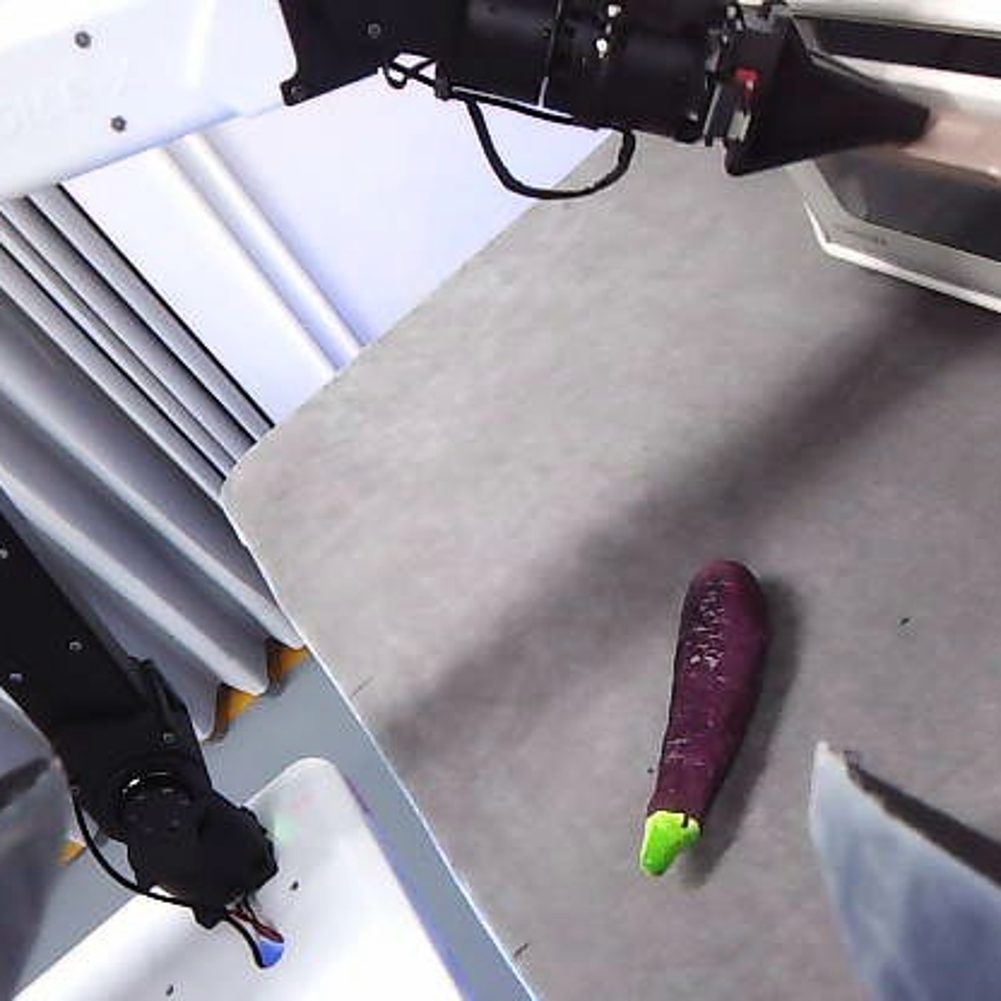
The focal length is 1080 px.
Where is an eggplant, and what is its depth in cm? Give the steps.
Location: (720, 643)
Edges: (686, 846), (736, 564)
Span in pixels = √((736 - 686)² + (846 - 564)²) = 286 px
Actual span ≈ 14.7 cm
Depth = focal length × actual span / span in pixels = 1080 × 14.7 / 286 = 55.5 cm
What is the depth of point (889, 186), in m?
0.587
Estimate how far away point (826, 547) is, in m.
0.575
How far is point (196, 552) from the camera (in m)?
1.695
